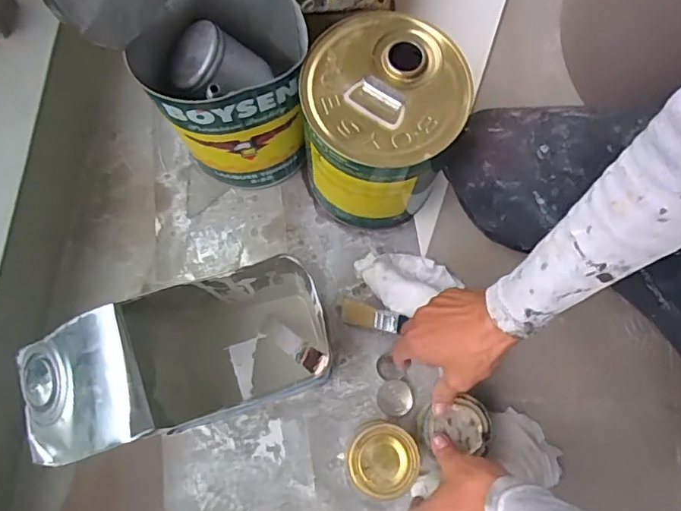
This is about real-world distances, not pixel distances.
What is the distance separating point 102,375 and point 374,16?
39.8 cm

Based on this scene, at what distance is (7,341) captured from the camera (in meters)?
0.599

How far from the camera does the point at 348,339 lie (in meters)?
0.649

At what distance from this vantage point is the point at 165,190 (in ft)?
2.275

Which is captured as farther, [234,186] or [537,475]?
[234,186]

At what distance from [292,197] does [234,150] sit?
12.1 cm

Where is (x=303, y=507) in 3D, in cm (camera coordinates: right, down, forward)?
(-4.1, 27.8, 60.6)

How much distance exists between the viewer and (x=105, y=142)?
695 mm

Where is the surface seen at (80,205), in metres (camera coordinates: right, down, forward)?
(-0.319, -0.061, 0.676)

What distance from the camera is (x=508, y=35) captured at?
2.497 feet

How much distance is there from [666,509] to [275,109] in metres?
0.599

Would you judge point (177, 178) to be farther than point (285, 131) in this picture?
Yes

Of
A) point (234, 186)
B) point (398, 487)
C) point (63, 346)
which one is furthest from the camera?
point (234, 186)

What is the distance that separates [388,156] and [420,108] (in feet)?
0.183

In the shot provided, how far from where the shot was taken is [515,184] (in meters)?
0.550

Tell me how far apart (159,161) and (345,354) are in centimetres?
34.1

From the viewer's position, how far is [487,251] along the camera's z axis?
2.187ft

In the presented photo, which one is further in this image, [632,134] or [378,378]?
[378,378]

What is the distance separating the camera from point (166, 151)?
70.3 centimetres

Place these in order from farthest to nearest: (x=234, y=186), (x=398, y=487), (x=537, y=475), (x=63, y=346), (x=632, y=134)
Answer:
(x=234, y=186) > (x=537, y=475) > (x=398, y=487) > (x=632, y=134) > (x=63, y=346)

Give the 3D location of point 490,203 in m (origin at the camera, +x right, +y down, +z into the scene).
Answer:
(0.162, -0.056, 0.584)

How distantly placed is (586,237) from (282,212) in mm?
393

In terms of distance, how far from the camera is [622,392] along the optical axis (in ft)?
2.048
